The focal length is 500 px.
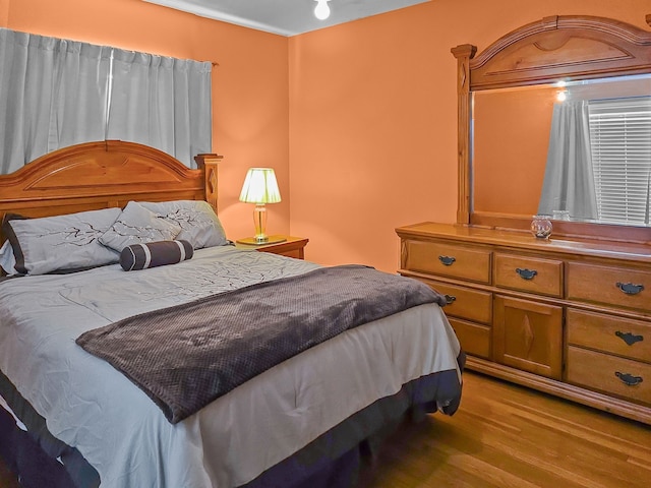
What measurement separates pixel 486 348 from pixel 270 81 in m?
2.91

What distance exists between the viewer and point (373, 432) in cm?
204

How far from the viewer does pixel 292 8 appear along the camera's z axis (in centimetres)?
374

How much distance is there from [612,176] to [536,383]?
1.27 meters

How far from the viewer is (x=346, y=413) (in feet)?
6.31

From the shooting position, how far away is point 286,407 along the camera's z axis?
171 centimetres

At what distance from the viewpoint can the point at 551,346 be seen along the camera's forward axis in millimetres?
2783

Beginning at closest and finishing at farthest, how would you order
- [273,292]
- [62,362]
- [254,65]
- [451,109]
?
1. [62,362]
2. [273,292]
3. [451,109]
4. [254,65]

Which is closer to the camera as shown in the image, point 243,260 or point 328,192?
point 243,260

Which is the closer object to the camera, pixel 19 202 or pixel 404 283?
pixel 404 283

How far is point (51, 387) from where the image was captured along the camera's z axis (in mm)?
1748

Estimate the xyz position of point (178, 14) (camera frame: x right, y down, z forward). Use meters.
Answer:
(-1.10, -1.71, 3.73)

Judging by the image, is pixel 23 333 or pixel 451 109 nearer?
pixel 23 333

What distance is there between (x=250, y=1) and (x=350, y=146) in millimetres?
1339

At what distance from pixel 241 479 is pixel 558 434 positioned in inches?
66.9

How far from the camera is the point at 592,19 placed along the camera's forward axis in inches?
111

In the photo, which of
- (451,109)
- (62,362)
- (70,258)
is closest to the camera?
(62,362)

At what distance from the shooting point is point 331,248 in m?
4.48

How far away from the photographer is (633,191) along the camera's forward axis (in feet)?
9.27

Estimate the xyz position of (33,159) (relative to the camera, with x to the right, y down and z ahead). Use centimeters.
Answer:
(-176, -51, 302)

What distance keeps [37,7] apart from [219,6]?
1212mm

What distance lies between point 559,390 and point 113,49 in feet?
11.4

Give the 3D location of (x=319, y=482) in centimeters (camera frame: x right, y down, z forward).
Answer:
(-2, 88, 185)
